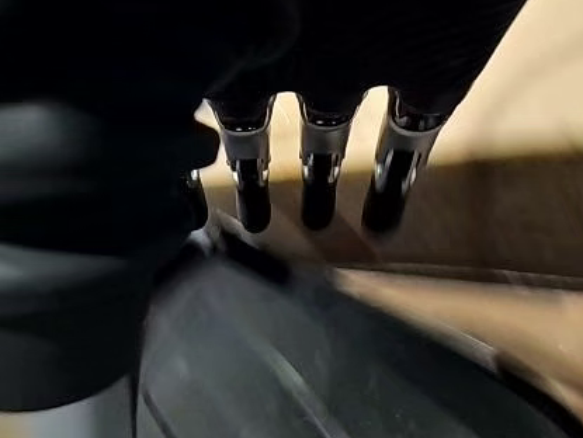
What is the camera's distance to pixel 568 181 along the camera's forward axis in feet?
0.440

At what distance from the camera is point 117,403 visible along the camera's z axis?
0.065m

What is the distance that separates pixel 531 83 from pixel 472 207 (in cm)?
3.9

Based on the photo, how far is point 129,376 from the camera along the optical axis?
0.216 ft

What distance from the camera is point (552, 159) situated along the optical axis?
13.6 cm

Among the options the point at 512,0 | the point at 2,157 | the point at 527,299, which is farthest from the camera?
the point at 527,299

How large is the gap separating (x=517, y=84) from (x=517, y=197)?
3.4cm

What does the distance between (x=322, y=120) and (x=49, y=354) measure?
8.6 cm

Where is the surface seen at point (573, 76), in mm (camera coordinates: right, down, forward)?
(80, -40, 138)

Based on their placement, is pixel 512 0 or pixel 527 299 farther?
pixel 527 299

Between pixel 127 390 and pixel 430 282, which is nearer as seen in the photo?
pixel 127 390

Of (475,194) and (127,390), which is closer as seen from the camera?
(127,390)

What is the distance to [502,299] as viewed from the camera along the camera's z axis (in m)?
0.138

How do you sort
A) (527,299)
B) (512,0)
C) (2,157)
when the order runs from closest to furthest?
(2,157) < (512,0) < (527,299)

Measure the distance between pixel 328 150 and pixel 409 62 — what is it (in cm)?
5.6

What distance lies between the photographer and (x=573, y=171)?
5.25 inches

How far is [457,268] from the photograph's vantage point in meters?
0.156

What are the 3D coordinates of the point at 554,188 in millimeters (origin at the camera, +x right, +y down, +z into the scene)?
(76, -8, 136)

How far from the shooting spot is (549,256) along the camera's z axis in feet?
0.459

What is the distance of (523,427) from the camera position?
0.377 ft

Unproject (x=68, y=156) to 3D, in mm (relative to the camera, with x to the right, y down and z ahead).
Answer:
(-24, -7, 48)

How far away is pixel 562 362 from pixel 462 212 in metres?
0.054

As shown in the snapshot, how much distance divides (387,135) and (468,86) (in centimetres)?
3.3
